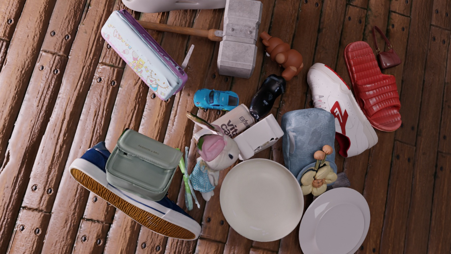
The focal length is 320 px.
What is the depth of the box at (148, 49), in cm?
71.0
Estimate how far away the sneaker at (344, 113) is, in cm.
76.7
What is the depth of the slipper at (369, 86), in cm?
80.6
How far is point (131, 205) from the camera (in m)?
0.619
